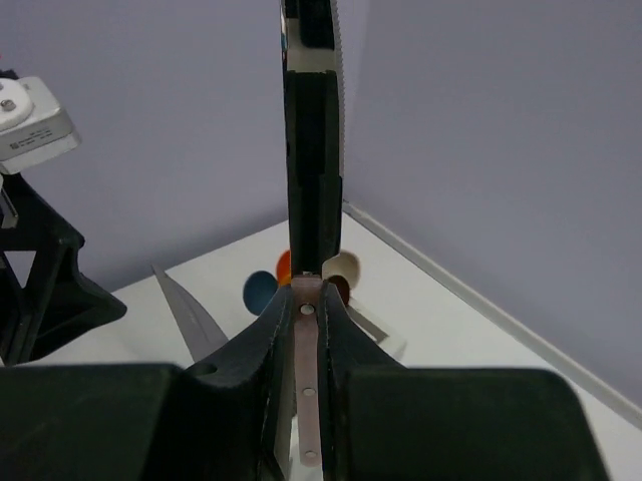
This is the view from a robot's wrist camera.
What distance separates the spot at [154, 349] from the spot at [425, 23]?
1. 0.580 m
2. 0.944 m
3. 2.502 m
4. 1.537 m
1
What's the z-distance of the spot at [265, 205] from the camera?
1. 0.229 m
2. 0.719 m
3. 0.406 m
2
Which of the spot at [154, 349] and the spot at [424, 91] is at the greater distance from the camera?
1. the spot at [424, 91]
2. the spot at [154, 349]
1
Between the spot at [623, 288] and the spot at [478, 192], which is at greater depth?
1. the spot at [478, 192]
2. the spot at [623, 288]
1
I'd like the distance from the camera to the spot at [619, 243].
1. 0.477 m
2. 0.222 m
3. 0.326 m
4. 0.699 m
1
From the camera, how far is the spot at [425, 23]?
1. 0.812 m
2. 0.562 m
2
